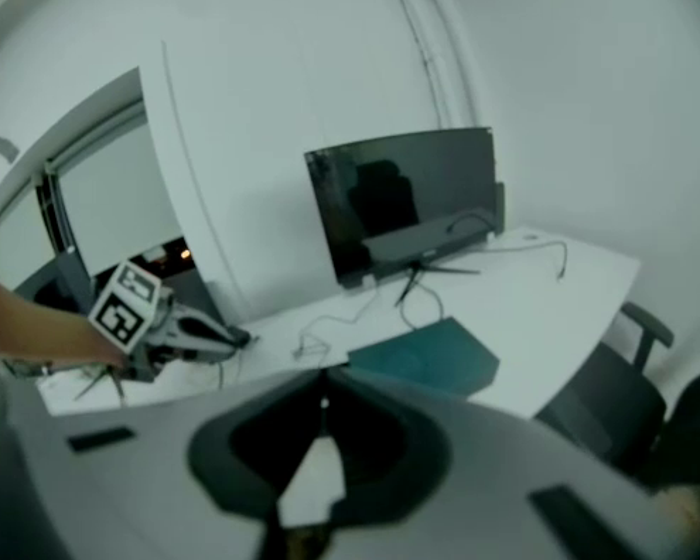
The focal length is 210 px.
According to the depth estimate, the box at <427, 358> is 36.7 centimeters from the camera.
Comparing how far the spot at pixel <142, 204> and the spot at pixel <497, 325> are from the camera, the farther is the spot at pixel <142, 204>.
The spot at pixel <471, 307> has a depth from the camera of 55.7 centimeters.
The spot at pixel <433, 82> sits 66.8 centimeters from the camera.
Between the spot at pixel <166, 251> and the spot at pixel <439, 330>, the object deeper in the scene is the spot at pixel <166, 251>.
